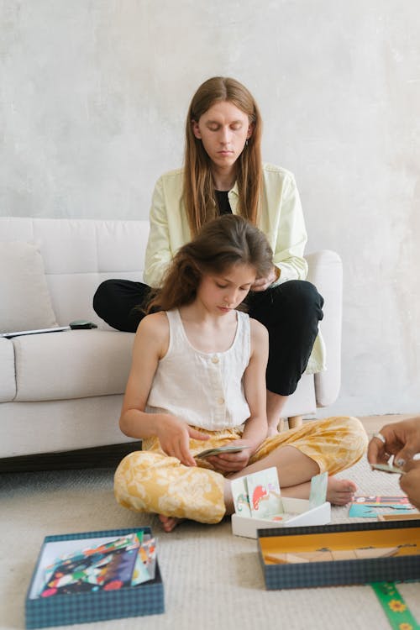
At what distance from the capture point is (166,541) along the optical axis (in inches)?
56.4

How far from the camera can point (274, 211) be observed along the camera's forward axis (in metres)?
2.09

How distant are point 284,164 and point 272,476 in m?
1.76

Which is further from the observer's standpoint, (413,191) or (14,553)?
(413,191)

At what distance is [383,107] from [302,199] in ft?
1.77

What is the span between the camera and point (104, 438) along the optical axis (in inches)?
76.1

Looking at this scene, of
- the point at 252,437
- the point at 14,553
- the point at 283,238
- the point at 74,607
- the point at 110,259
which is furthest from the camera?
the point at 110,259

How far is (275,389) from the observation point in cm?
191

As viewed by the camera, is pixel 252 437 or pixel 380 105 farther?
pixel 380 105

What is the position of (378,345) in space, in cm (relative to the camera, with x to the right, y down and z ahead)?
(74, 13, 305)

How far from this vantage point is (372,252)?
3023 millimetres

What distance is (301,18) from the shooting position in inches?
116

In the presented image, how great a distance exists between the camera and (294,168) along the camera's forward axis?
2975 millimetres

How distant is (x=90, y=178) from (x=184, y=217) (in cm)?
88

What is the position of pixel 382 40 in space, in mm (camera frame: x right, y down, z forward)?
(743, -1181, 2990)

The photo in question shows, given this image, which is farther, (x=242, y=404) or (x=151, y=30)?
(x=151, y=30)

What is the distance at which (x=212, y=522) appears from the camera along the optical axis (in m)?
1.50

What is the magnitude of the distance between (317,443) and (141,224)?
4.59 ft

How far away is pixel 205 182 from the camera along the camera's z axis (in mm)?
2070

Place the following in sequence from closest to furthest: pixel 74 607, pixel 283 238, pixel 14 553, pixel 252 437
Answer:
1. pixel 74 607
2. pixel 14 553
3. pixel 252 437
4. pixel 283 238

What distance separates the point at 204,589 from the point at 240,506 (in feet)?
1.04

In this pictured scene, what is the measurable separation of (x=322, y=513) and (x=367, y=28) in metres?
2.29

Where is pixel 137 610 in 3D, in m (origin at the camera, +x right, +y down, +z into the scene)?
(-0.11, 0.46, 1.07)
